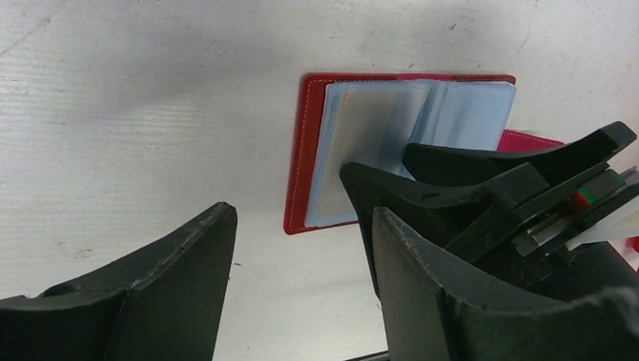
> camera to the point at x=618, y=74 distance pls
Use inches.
It's about 13.2 inches away.
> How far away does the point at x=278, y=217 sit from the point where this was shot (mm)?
257 millimeters, roughly.
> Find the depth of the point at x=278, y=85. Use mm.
212 millimeters.
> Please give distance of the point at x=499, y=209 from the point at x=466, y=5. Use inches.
approx 5.6 inches
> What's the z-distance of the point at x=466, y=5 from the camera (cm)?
Approximately 23.7 centimeters.
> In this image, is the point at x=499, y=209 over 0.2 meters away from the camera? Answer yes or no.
No
